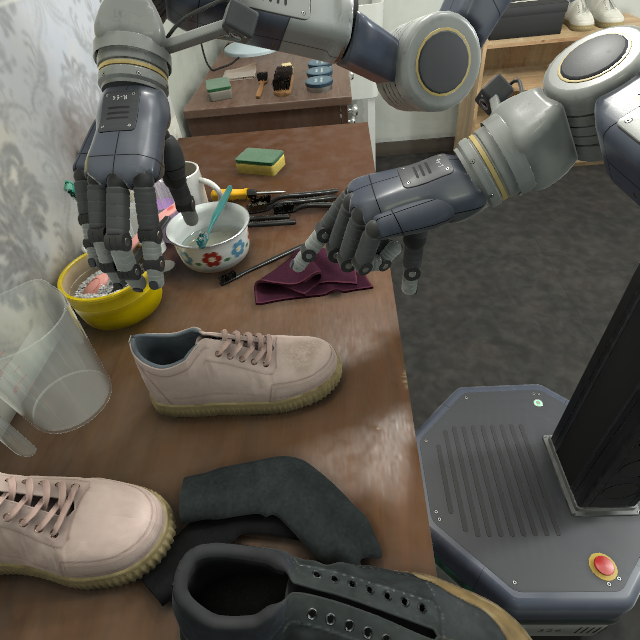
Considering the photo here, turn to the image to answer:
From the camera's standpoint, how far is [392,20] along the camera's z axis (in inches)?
86.82

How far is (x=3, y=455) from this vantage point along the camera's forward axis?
53.2cm

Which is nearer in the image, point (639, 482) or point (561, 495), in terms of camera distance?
point (639, 482)

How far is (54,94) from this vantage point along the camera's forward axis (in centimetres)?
68.8

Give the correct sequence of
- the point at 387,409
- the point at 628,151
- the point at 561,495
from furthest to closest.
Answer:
the point at 561,495
the point at 387,409
the point at 628,151

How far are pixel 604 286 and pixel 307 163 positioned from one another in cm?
133.8

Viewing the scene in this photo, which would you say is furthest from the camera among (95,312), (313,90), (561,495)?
(313,90)

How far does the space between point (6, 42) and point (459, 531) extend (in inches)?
43.16

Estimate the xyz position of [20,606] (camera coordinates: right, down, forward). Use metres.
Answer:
(-0.276, 0.264, 0.413)

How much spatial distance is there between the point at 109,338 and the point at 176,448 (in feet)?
0.776

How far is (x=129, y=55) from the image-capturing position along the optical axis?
0.378 m

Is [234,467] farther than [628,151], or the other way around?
[234,467]

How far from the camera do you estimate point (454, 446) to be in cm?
102.8

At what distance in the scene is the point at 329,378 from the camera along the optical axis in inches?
21.07

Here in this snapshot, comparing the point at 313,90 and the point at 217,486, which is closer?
the point at 217,486

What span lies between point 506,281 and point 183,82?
1.345m

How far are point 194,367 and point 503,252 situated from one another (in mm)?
1729

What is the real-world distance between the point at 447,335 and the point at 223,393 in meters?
1.229

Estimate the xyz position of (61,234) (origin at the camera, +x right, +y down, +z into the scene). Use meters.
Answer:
(-0.397, -0.131, 0.687)

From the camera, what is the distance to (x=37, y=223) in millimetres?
636

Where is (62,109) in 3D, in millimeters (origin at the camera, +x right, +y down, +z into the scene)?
(-406, -332, 706)

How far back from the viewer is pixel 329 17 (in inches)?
16.75

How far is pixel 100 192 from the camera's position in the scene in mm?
373
